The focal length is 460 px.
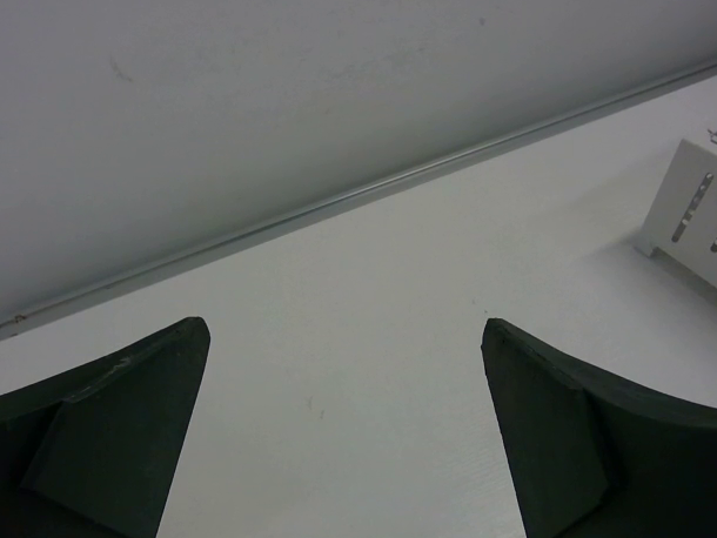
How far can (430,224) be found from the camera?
0.523m

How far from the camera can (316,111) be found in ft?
1.760

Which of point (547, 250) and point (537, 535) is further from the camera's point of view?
point (547, 250)

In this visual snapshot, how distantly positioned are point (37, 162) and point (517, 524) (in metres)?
0.552

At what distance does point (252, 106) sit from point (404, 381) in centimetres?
33.6

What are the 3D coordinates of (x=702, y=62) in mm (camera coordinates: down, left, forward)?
(-301, -501, 666)

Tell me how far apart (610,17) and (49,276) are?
0.771 m

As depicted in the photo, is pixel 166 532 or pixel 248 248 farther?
pixel 248 248

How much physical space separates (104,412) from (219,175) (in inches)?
19.37

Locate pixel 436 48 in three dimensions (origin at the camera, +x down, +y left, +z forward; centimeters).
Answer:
(-25.5, -9.1, 53.3)

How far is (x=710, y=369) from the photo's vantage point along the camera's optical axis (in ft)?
1.196

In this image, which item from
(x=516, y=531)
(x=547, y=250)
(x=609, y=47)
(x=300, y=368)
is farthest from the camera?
(x=609, y=47)

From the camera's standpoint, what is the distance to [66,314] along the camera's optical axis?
54.0 centimetres

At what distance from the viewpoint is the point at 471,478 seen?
342mm

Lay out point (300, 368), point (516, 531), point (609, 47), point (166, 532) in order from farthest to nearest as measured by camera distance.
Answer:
1. point (609, 47)
2. point (300, 368)
3. point (166, 532)
4. point (516, 531)

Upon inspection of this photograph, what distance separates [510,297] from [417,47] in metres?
0.302

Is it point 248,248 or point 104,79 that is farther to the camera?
point 248,248

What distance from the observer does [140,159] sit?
0.503 m

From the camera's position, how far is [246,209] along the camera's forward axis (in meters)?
0.591

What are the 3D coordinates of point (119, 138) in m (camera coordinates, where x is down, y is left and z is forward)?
(-0.138, 0.251, 0.482)

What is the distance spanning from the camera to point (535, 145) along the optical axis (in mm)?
584

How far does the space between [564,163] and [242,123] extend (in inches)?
15.02

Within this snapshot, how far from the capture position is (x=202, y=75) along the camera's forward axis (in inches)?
18.49
